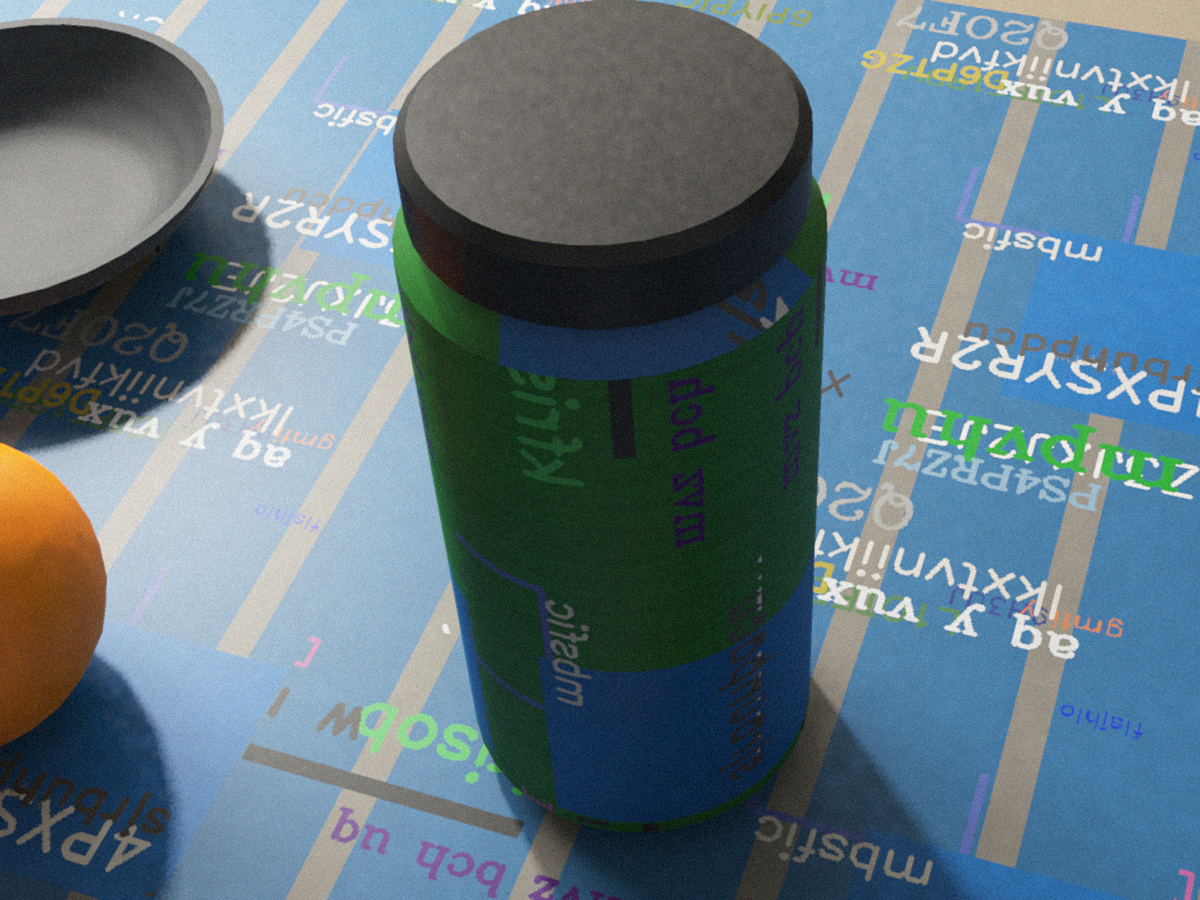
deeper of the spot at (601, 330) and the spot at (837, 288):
The spot at (837, 288).
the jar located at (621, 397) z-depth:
26.0 cm.
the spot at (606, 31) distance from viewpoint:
27.7 cm.
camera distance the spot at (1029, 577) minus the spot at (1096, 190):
-7.7 cm.
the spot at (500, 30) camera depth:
27.8 cm.
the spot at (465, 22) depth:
52.2 cm.
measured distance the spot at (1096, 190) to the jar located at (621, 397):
23.8 cm.
